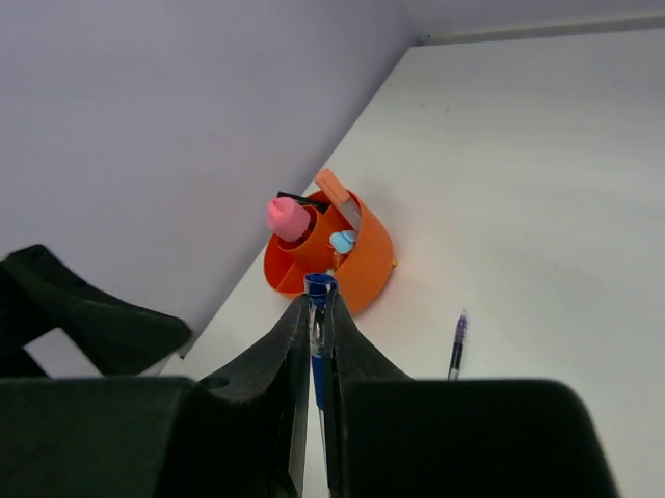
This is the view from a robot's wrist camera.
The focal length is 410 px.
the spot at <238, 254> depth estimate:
71.3 centimeters
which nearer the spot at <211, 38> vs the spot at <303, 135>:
The spot at <211, 38>
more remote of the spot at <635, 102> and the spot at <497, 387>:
The spot at <635, 102>
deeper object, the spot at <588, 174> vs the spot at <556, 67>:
The spot at <556, 67>
